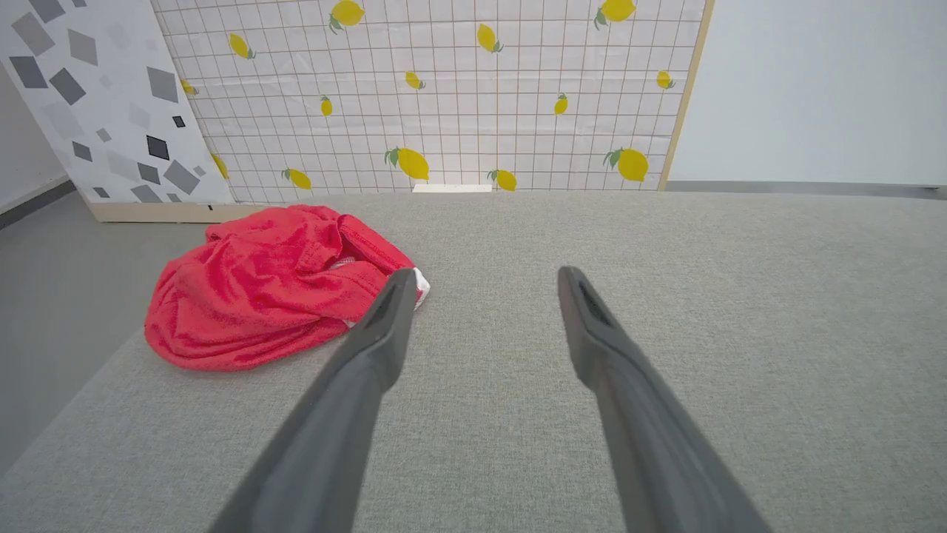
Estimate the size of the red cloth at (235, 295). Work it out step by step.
True size ≈ 19.6 cm
Edges: (145, 326), (388, 243)
Size in the image = √((388 − 145)² + (326 − 243)²) = 257 px
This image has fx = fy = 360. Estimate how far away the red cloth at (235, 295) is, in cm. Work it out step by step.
Distance from the camera = focal length × true size / size in the image = 360 × 19.6 / 257 = 27.5 cm
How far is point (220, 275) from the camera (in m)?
0.270
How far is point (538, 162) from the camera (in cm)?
95.9
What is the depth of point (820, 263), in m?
0.330
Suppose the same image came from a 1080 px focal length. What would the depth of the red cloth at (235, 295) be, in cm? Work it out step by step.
Distance from the camera = focal length × true size / size in the image = 1080 × 19.6 / 257 = 82.4 cm
